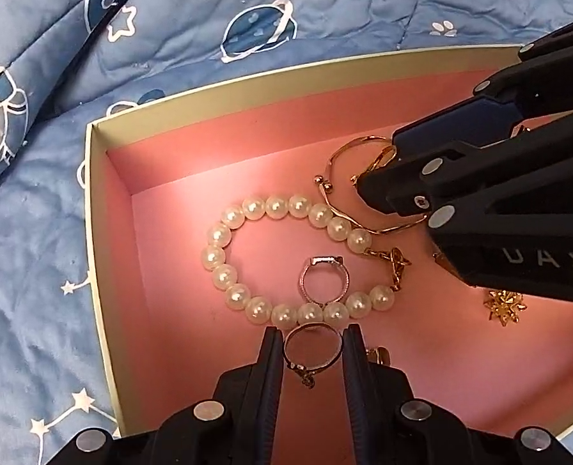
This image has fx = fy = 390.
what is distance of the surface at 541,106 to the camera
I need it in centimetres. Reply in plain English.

The picture puts the surface at 541,106 at a depth of 10.7 centimetres.

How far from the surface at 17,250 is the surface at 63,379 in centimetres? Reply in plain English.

The actual distance between the surface at 63,379 and the surface at 17,250 is close to 6.3 centimetres.

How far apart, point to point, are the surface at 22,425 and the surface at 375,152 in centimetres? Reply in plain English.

In the real scene, the surface at 22,425 and the surface at 375,152 are separated by 19.3 centimetres, point to point.

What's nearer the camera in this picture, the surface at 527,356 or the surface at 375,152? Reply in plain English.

Between the surface at 527,356 and the surface at 375,152, the one that comes first in depth is the surface at 527,356.

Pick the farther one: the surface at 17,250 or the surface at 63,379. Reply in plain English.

Ranking the surface at 17,250 and the surface at 63,379 by depth, the farther comes out as the surface at 17,250.

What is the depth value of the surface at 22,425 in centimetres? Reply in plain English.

In this image, the depth of the surface at 22,425 is roughly 11.3 centimetres.

